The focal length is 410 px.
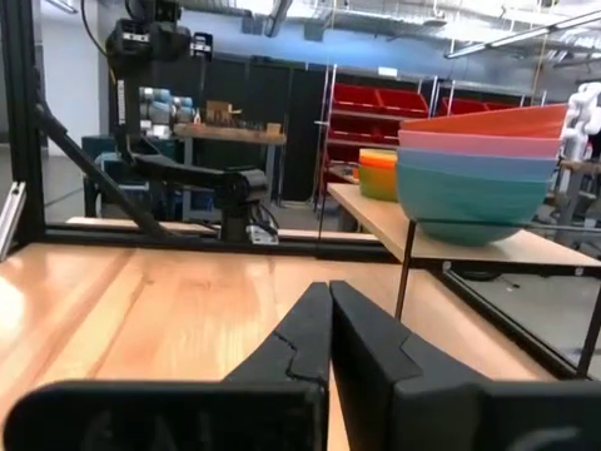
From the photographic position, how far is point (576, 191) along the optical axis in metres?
3.40

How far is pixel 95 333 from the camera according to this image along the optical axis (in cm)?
44.8

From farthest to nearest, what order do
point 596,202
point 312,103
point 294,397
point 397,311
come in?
point 312,103 → point 596,202 → point 397,311 → point 294,397

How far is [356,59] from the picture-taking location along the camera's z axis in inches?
193.83

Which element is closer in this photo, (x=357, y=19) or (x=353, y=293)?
(x=353, y=293)

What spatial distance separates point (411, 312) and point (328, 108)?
4.17 m

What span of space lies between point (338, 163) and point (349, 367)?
14.752ft

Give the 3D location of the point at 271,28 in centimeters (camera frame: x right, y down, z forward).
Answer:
(-35.0, -231.8, 477.5)

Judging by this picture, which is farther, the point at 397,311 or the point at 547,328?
the point at 547,328

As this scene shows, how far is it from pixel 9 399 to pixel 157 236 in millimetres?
416

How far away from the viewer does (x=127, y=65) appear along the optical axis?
77.4cm

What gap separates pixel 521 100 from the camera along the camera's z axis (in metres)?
5.16

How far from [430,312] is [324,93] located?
4256 millimetres

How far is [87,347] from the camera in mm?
423

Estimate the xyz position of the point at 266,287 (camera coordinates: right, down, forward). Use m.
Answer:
(-0.054, 0.096, 0.626)

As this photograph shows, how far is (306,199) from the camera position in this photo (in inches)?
188.76

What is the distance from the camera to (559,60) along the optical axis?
16.825 ft
